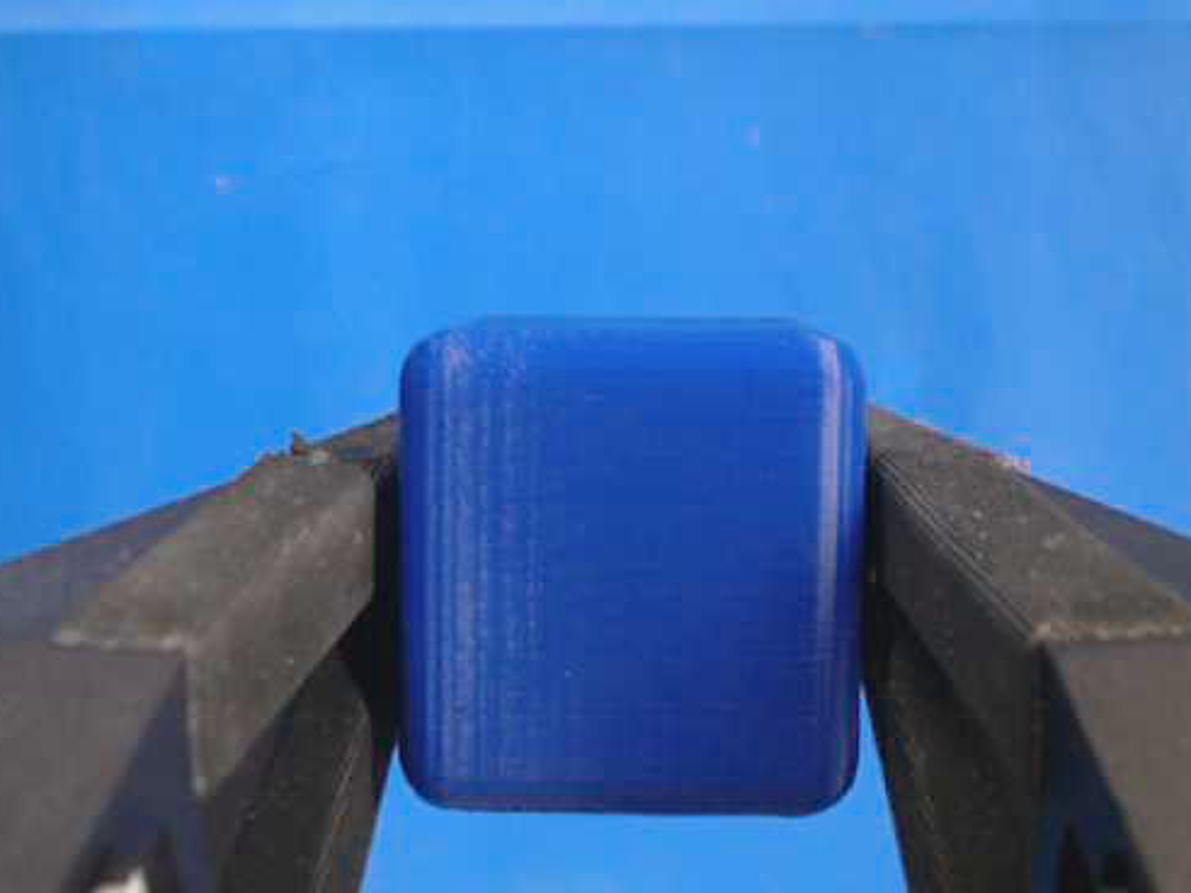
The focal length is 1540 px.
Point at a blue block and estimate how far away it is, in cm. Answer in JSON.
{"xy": [634, 491], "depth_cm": 12.6}
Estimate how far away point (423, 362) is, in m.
0.13
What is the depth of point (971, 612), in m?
0.11
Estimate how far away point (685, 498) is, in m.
0.13
